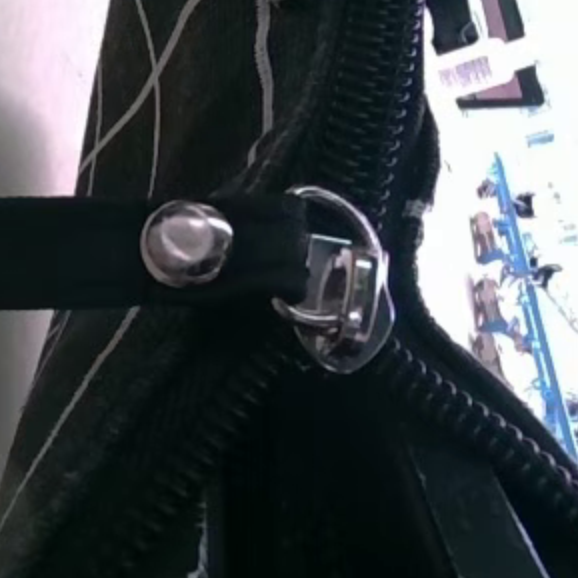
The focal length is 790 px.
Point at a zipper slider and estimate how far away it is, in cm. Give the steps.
Location: (345, 319)
Endpoints: (325, 367), (349, 202)
Size in pixels = √((349 − 325)² + (367 − 202)²) = 167 px
Physical size ≈ 1.4 cm
Depth = focal length × physical size / size in pixels = 790 × 1.4 / 167 = 6.6 cm
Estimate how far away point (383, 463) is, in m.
0.067
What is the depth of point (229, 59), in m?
0.091
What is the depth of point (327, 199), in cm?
6.9
